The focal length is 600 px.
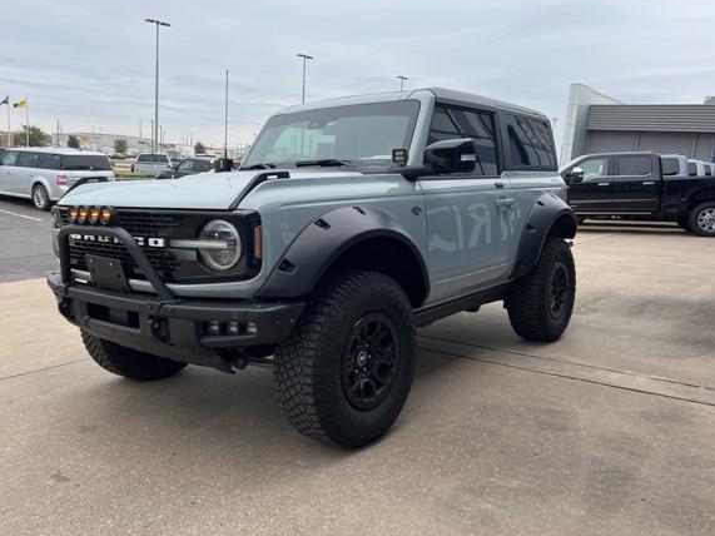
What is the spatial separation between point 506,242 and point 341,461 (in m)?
2.19

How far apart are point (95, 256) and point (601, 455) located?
2703 millimetres

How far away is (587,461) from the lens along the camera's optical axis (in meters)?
2.99

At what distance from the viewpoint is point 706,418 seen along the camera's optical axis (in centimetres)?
355

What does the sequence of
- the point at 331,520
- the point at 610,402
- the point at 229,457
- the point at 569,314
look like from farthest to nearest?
1. the point at 569,314
2. the point at 610,402
3. the point at 229,457
4. the point at 331,520

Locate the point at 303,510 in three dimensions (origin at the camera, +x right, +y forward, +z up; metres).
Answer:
(-0.23, 2.51, -1.01)

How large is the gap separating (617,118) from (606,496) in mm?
34399

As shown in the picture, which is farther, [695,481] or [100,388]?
[100,388]

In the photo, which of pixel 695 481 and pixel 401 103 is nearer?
pixel 695 481

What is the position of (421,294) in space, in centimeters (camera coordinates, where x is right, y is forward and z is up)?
(38, 355, -16)

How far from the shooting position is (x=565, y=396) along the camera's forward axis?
3.84 m

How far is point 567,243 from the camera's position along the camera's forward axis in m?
5.22

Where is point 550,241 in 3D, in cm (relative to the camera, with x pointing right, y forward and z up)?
(159, 502, 22)

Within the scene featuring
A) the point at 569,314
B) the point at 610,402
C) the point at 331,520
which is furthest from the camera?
the point at 569,314

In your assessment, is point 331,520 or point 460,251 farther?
point 460,251

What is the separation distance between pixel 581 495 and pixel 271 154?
2.92 m

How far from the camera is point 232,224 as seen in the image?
2571mm

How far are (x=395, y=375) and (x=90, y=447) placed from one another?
63.8 inches

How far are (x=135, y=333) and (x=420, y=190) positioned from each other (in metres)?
1.75

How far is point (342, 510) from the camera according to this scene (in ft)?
8.25

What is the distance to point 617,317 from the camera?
6043mm

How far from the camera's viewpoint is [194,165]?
23.0m

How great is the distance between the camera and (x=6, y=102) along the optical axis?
1973 inches
